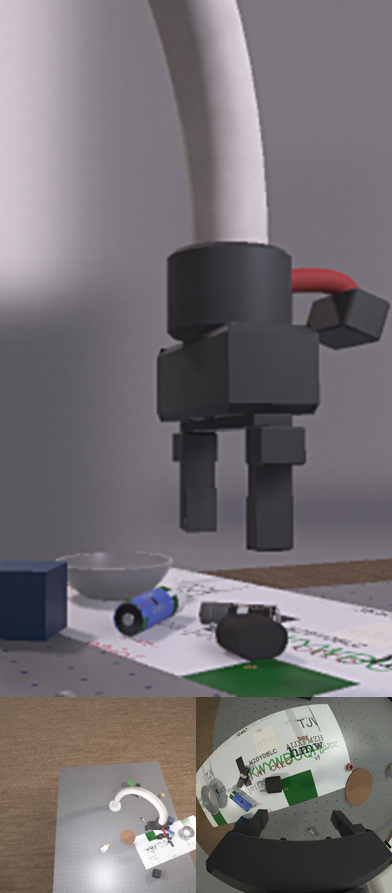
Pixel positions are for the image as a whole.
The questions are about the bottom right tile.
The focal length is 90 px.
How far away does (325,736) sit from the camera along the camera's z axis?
142mm

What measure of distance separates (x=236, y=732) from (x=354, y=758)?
0.282 meters

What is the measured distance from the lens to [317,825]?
21.6 cm

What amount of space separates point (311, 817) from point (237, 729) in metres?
0.279

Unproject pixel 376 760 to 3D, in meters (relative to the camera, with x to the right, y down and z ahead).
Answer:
(0.239, -0.098, 0.153)

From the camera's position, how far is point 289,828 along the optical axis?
0.216 m

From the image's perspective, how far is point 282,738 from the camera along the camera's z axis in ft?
0.471

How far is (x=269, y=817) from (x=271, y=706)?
0.871ft

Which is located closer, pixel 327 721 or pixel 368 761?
pixel 327 721

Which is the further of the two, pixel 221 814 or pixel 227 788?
pixel 221 814

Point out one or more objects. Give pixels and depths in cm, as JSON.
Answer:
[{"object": "plug", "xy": [272, 785], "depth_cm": 15.5}, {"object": "nut", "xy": [351, 767], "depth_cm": 16.0}, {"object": "bolt", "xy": [310, 831], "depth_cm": 20.6}, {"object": "coaster", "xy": [358, 787], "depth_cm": 17.6}, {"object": "bowl", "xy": [210, 799], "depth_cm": 18.0}, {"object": "battery", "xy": [243, 776], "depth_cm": 15.4}]

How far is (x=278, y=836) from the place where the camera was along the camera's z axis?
22.7 centimetres

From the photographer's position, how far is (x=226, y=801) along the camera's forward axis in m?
0.187

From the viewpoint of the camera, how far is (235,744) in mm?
140

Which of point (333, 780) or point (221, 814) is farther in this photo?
point (221, 814)

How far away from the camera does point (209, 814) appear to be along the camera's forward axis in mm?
204

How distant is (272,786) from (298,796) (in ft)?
0.200

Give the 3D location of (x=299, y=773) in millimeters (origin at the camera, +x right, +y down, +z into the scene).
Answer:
(12, -43, 169)
